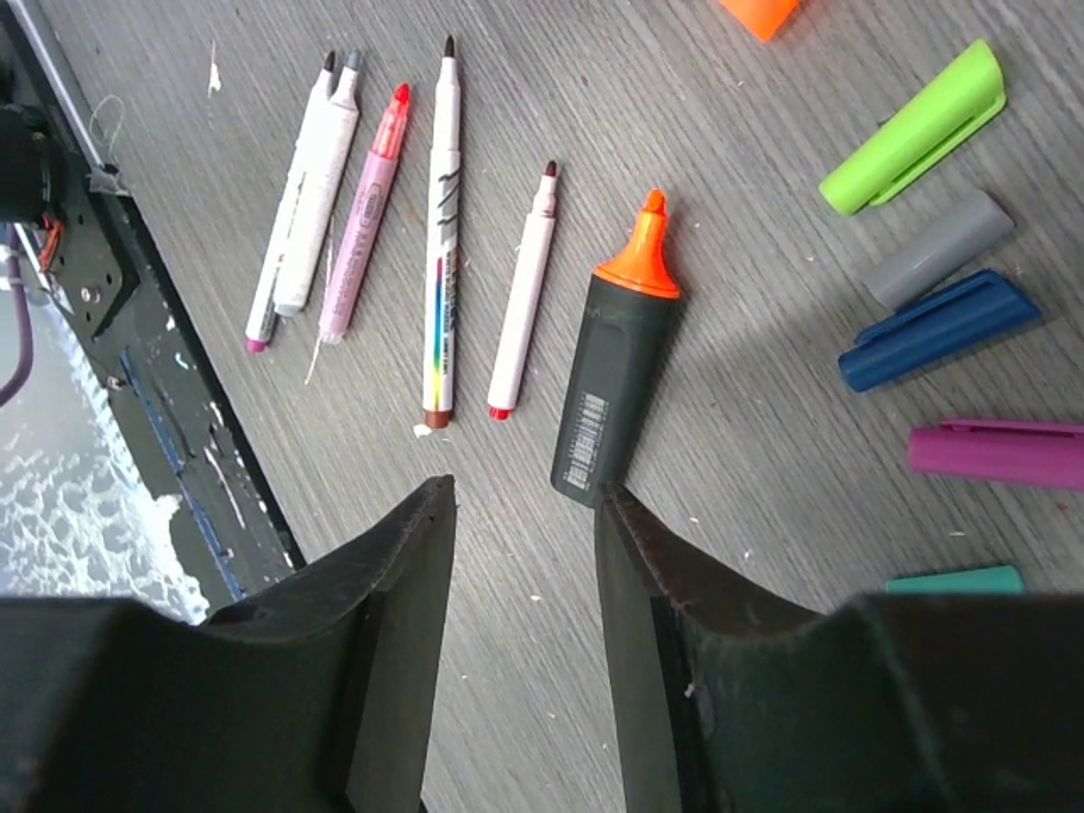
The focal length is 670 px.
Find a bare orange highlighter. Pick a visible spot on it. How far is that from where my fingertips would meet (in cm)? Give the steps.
Where the fingertips would meet: at (523, 493), depth ≈ 14.9 cm
Bare orange highlighter: at (612, 392), depth ≈ 20.0 cm
Ahead = object depth - fingertip depth = 20.0 - 14.9 = 5.1 cm
Right of the fingertips ≈ 2.6 cm
Down from the fingertips ≈ -2.4 cm
Straight-line distance = √(ahead² + right² + down²) = √(5.1² + 2.6² + (-2.4)²) = 6.2 cm
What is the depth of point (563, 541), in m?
0.240
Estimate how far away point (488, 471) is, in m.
0.253
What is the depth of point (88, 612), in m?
0.034
